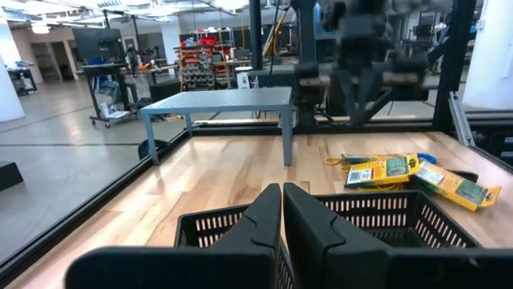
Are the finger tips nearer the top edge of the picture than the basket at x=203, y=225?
Yes.
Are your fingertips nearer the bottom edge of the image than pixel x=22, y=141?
Yes.
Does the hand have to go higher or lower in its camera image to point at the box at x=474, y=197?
Nudge it down.
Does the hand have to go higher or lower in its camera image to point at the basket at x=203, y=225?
Nudge it down.
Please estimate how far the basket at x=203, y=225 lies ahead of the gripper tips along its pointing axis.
I'd say 170 mm.
